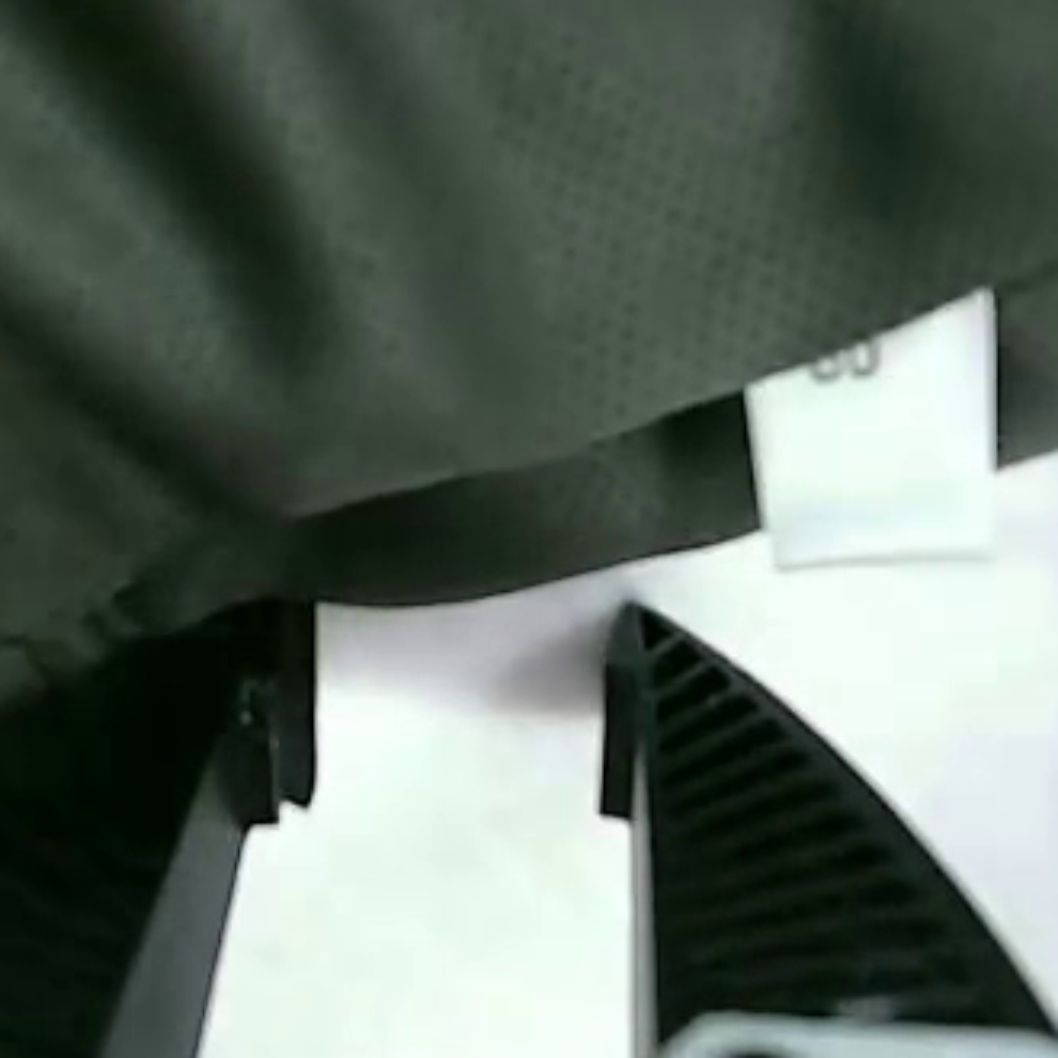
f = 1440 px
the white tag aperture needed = 1.8 cm
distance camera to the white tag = 10.7 cm
